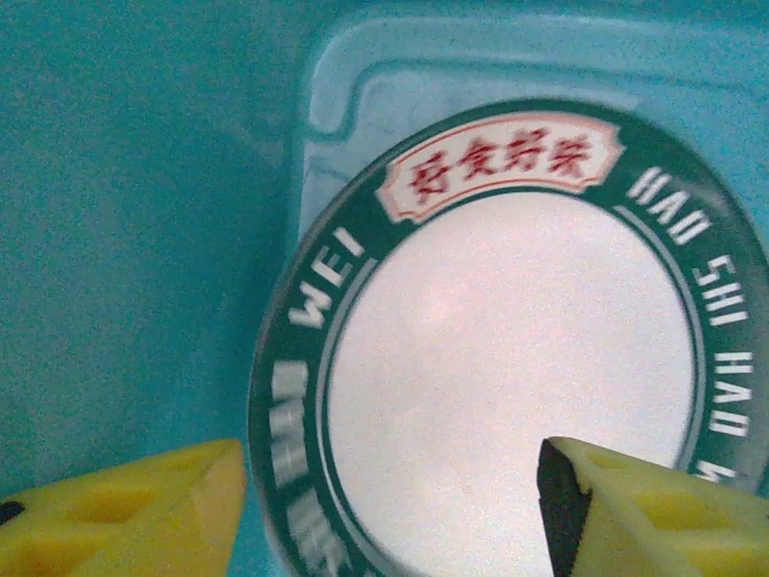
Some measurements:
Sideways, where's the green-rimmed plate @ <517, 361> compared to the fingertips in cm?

The side offset from the fingertips to the green-rimmed plate @ <517, 361> works out to 4.6 cm right.

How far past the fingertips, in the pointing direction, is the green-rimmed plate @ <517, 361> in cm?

Along the tool axis, the green-rimmed plate @ <517, 361> sits beyond the tool tip by 7.0 cm.

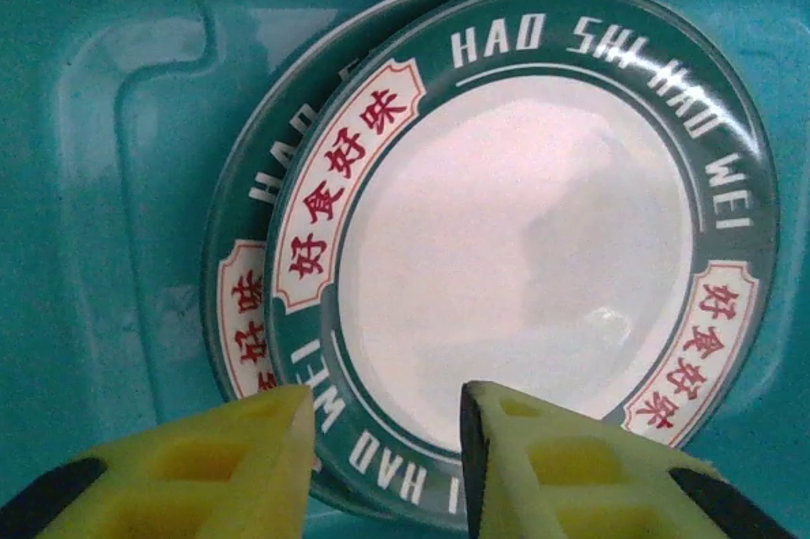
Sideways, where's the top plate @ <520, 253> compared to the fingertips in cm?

The side offset from the fingertips to the top plate @ <520, 253> works out to 4.5 cm right.

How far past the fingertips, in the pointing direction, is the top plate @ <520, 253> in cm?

Along the tool axis, the top plate @ <520, 253> sits beyond the tool tip by 8.4 cm.

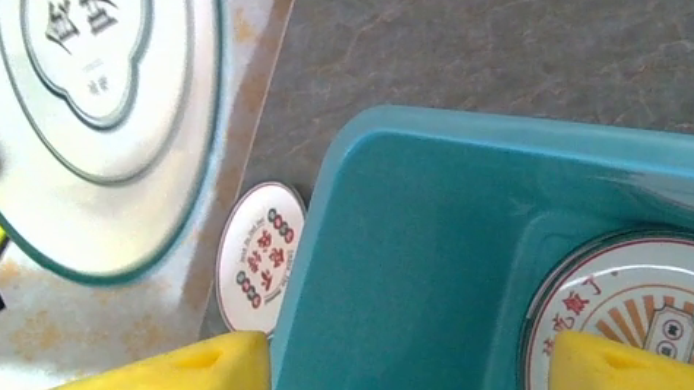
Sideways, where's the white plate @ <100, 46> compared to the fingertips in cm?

The side offset from the fingertips to the white plate @ <100, 46> works out to 10.0 cm left.

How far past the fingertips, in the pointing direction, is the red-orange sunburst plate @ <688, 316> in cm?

Along the tool axis, the red-orange sunburst plate @ <688, 316> sits beyond the tool tip by 17.8 cm.

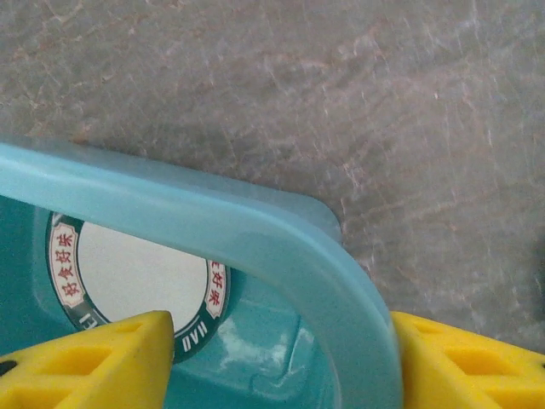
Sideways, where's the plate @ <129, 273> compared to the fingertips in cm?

The side offset from the fingertips to the plate @ <129, 273> works out to 12.9 cm left.

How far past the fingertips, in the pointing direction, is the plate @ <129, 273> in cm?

Along the tool axis, the plate @ <129, 273> sits beyond the tool tip by 16.4 cm.

